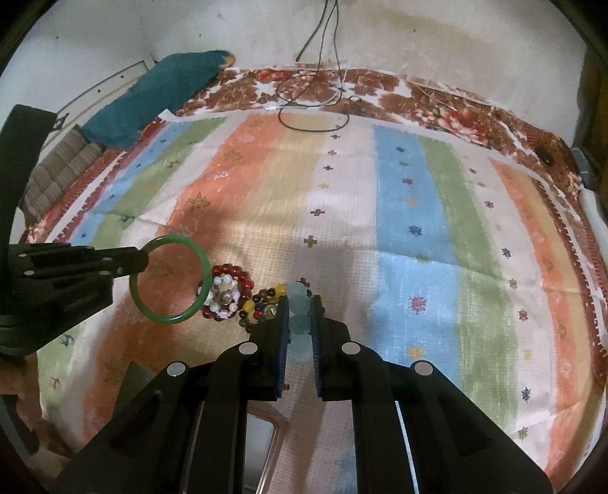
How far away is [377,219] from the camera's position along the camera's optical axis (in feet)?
1.025

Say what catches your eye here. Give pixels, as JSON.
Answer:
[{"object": "dark red bead bracelet", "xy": [227, 271]}, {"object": "pale blue bead bracelet", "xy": [297, 300]}]

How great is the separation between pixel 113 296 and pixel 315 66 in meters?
0.909

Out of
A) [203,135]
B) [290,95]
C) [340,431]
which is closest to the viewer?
[340,431]

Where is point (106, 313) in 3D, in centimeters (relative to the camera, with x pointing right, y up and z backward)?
(-26.1, -8.6, -22.0)

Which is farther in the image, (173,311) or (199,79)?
(199,79)

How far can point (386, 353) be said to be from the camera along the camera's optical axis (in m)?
0.207

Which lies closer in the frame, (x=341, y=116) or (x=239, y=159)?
(x=239, y=159)

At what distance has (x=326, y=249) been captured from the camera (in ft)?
0.913

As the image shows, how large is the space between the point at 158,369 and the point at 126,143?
2.166 feet

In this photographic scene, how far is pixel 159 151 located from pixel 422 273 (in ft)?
1.974

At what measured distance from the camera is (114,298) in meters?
0.235

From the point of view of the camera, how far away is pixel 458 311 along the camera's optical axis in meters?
0.228

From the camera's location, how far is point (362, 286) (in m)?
0.248

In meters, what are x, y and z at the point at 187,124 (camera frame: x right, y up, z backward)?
(-0.330, 0.353, -0.540)

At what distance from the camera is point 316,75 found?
25.64 inches

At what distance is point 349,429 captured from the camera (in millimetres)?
160

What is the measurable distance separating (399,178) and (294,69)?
0.657m
